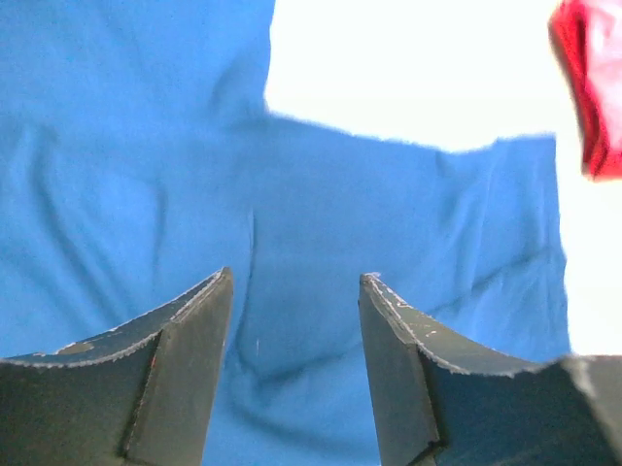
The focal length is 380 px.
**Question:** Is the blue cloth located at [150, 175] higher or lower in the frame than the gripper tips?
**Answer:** higher

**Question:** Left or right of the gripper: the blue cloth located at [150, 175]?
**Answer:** left

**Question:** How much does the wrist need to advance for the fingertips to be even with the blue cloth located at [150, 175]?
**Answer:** 119 millimetres

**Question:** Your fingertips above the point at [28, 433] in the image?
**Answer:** yes

